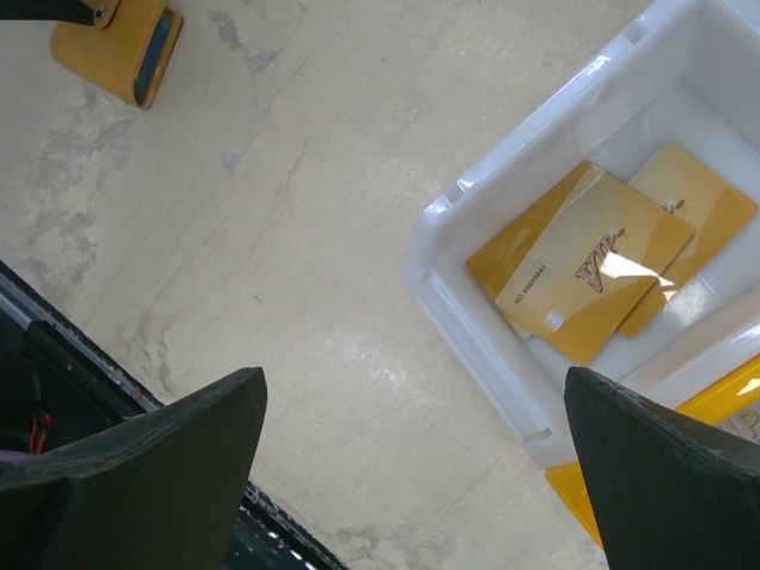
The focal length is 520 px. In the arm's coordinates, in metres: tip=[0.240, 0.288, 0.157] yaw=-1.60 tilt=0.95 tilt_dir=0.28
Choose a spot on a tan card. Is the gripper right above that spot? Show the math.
Tan card: at (610, 240)
Where the gripper would land: (497, 363)
Error right in the image ~ 0.050 m
Error up in the image ~ 0.060 m
Image right, in the arm's axes = (cos(yaw), sin(yaw)) = (cos(-1.60), sin(-1.60)) = (-0.029, -1.000)
Image up, in the arm's axes = (-sin(yaw), cos(yaw)) = (1.000, -0.029)
Move = error right * image right + error up * image up = 0.050 * (-0.029, -1.000) + 0.060 * (1.000, -0.029) = (0.059, -0.052) m
Goal = tip + move = (0.240, 0.288) + (0.059, -0.052) = (0.299, 0.236) m
Distance to move = sqrt(0.059**2 + (-0.052)**2) = 0.079 m
Lined up (within 0.02 m)? 0.079 >= 0.02, so no
